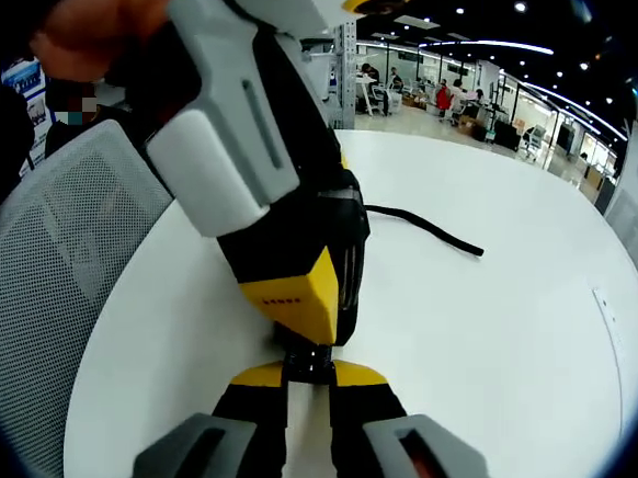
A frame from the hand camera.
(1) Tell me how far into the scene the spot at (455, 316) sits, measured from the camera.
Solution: Close to 5.6 in.
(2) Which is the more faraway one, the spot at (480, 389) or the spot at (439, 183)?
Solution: The spot at (439, 183), I'd say.
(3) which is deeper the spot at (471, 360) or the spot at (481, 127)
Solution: I'd go with the spot at (481, 127).
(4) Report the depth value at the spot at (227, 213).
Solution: The spot at (227, 213) sits about 1.9 in away.
